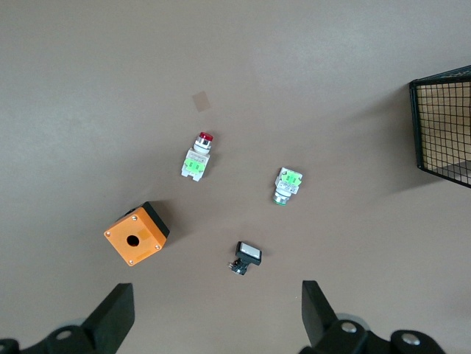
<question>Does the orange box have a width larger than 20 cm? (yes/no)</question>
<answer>No.</answer>
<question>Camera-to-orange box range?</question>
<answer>48 cm.</answer>
